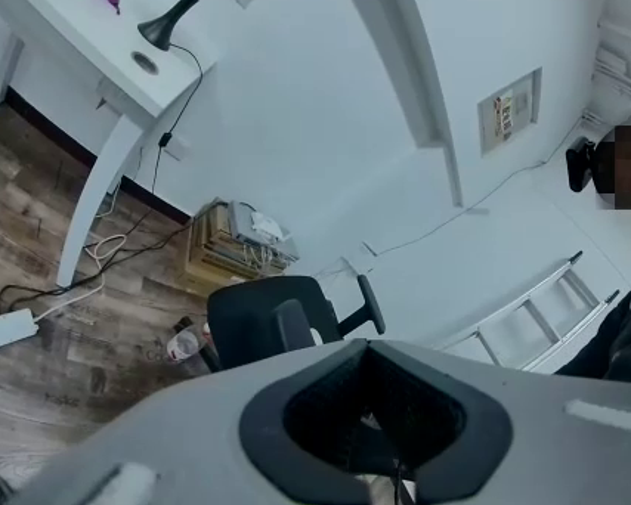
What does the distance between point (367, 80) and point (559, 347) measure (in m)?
1.699

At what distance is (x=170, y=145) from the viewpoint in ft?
2.799

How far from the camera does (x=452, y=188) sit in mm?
1370

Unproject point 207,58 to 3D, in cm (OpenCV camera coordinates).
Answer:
(-40.1, -63.6, 59.0)

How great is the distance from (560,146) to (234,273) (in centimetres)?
269.2

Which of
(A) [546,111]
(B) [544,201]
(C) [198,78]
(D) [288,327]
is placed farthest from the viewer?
(B) [544,201]

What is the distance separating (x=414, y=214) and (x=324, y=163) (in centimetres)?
82.6

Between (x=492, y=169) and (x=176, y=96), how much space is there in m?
1.738

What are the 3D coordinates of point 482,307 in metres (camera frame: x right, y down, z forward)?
(1.080, 0.397, 1.212)

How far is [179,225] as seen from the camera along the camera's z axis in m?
1.177

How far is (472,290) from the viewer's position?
4.216ft

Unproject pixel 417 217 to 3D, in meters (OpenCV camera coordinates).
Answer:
(0.760, -0.258, 1.550)

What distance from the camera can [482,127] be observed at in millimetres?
930

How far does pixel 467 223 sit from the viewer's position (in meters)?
1.425

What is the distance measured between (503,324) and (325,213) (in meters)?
1.320

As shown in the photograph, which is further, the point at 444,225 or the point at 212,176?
the point at 444,225

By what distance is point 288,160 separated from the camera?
1.042m

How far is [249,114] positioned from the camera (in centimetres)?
83.3

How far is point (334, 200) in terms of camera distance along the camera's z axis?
4.252 feet

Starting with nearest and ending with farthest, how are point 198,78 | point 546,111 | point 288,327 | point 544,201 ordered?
1. point 288,327
2. point 198,78
3. point 546,111
4. point 544,201

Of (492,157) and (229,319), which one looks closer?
(229,319)

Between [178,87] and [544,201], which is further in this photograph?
[544,201]

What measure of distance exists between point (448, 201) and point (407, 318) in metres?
0.952
